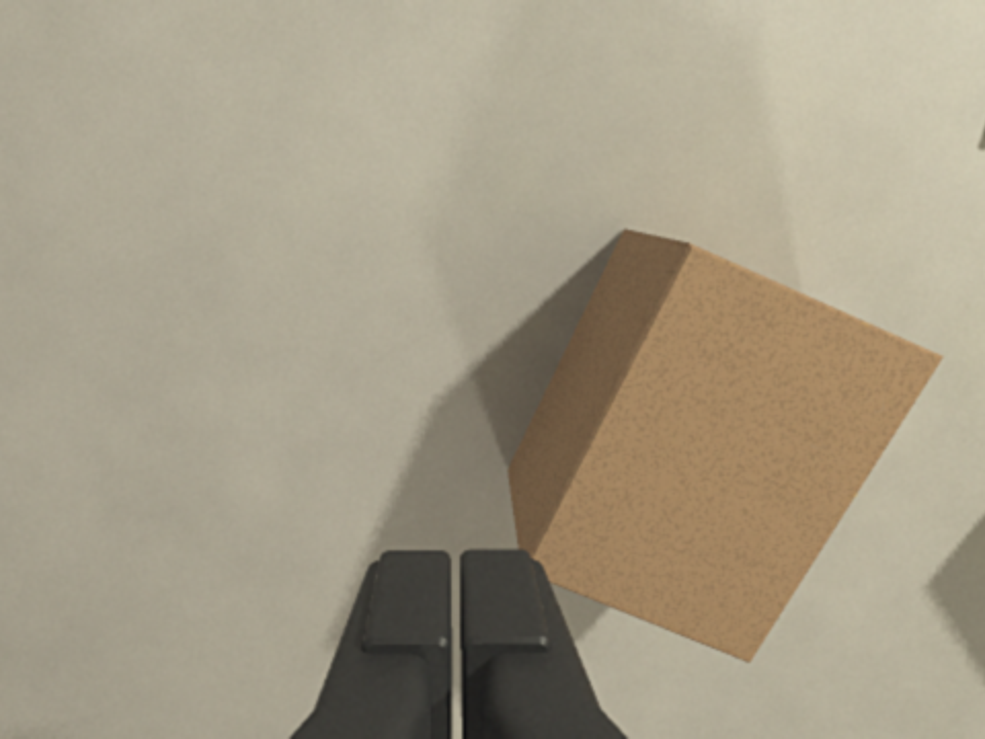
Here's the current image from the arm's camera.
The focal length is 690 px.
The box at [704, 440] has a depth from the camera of 15.4 centimeters.
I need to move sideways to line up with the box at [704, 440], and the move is 5.6 centimeters right.
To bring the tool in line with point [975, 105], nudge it right.
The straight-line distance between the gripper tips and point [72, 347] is 18.3 centimeters.
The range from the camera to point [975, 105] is 19.4 centimeters.
